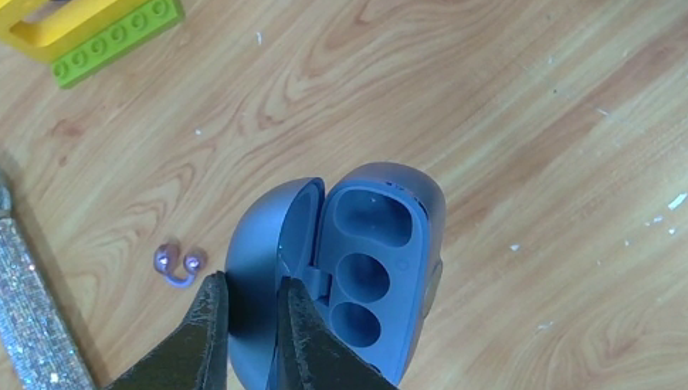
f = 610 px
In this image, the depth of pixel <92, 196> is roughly 37.7 centimetres.
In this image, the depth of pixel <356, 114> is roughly 32.9 centimetres.
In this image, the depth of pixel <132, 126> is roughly 36.7 centimetres.
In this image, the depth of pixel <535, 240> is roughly 30.6 centimetres.
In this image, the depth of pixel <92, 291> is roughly 37.9 centimetres.
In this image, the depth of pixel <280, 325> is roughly 12.1 centimetres.
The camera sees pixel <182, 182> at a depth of 35.9 centimetres.
